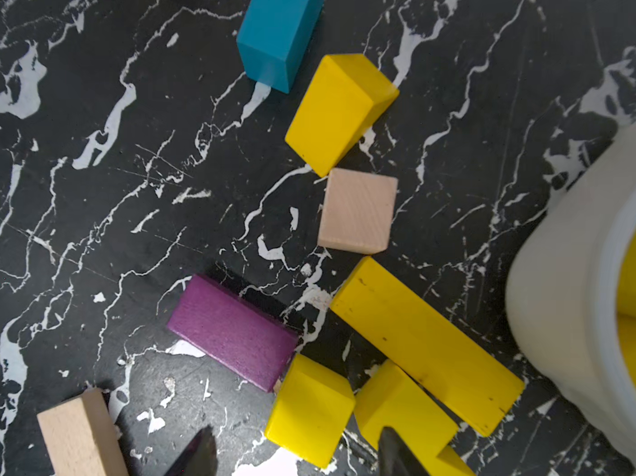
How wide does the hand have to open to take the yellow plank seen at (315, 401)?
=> 1.2 inches
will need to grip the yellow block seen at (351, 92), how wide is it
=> 1.2 inches
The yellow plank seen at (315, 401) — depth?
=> 5.0 inches
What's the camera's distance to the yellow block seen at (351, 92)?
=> 5.1 inches
